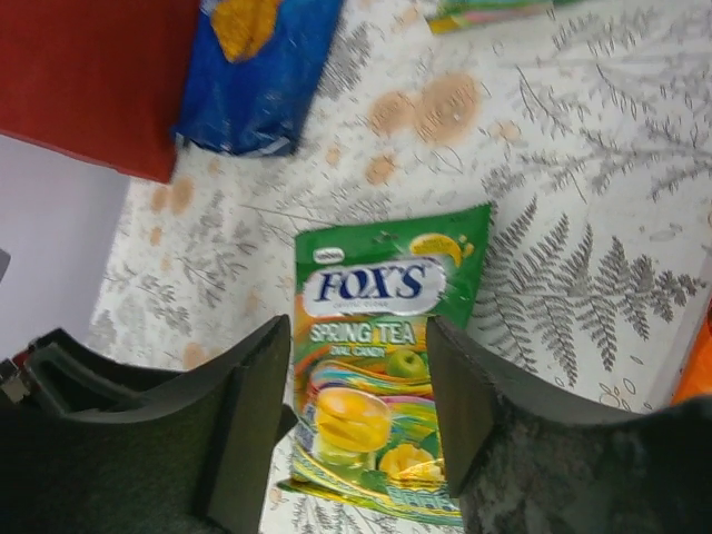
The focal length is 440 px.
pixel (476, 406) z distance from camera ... 9 centimetres
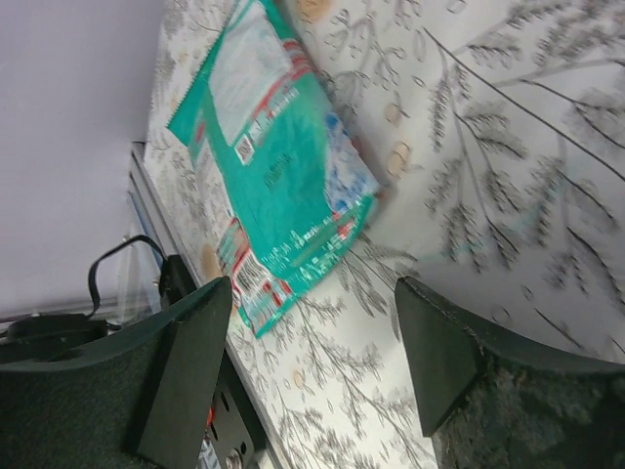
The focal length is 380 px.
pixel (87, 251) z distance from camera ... 55 centimetres
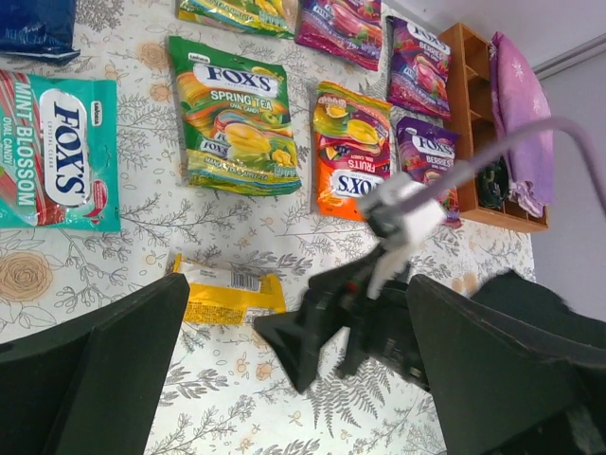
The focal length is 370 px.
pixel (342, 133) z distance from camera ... 47 centimetres
